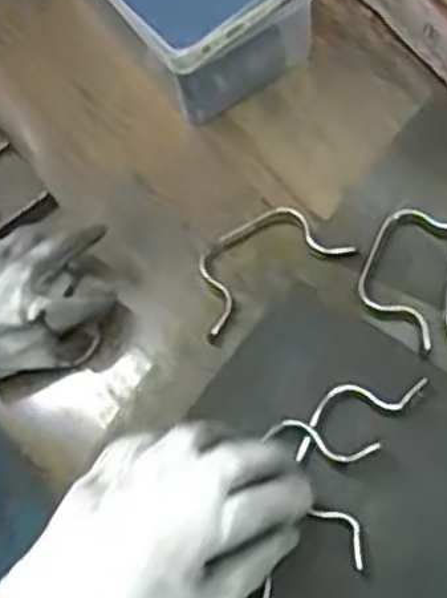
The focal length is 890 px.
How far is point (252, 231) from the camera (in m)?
0.533
